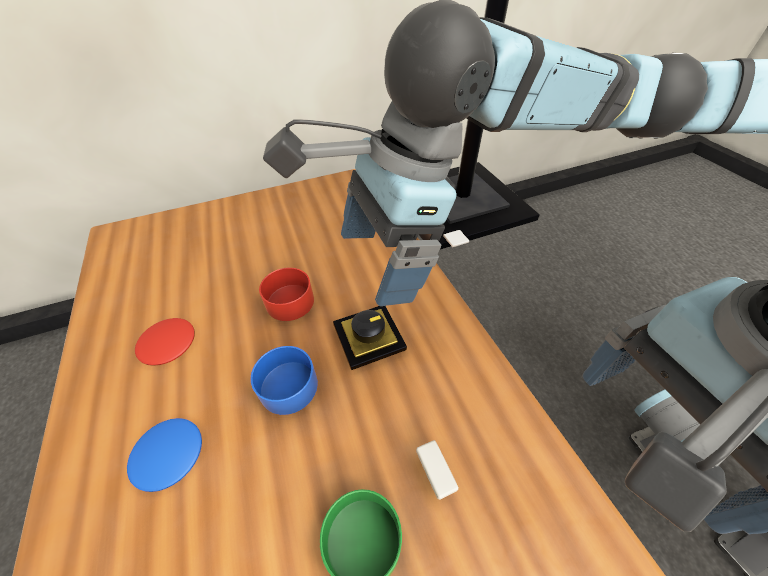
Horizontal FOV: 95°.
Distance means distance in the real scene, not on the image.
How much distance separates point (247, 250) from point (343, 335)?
1.065 ft

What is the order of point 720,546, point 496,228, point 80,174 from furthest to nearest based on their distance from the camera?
1. point 80,174
2. point 720,546
3. point 496,228

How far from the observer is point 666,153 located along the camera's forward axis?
2389 mm

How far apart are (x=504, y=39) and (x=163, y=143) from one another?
141.4cm

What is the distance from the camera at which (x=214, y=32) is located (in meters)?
1.127

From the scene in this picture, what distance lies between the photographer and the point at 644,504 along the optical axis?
3.552ft

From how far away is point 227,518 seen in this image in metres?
0.441

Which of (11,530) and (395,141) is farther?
(11,530)

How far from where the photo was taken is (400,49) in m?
0.227

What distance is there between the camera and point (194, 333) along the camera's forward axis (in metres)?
0.625

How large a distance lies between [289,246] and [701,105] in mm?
705

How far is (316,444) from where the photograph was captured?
498mm

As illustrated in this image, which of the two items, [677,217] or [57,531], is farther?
[677,217]

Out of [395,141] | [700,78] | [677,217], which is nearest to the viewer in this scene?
[395,141]

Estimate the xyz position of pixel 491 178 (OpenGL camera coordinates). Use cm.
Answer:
(27.9, 28.4, -91.7)

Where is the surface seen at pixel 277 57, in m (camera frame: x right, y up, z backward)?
(-0.373, 0.807, -1.238)

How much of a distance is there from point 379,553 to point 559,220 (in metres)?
2.008

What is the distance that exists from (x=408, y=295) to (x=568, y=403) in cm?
123.8

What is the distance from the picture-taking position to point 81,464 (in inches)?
19.07

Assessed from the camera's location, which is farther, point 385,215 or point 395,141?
point 395,141

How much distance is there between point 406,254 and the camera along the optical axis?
0.286 metres

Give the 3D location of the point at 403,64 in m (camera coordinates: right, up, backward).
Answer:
(0.013, 0.144, -0.227)

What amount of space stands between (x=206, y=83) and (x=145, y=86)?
18.5 cm
